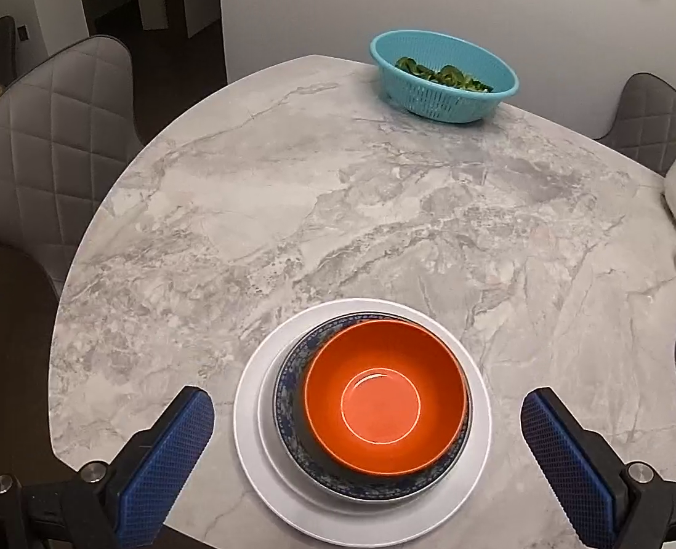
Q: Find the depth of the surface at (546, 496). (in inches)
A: Approximately 10.9 inches.
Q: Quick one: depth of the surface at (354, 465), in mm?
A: Approximately 221 millimeters.
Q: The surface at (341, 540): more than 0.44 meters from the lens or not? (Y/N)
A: N.
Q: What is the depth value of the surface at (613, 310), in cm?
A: Approximately 39.5 centimeters.
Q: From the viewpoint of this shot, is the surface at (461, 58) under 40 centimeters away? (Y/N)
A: N.
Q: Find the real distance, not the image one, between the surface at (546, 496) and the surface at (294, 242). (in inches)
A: Approximately 14.8 inches.
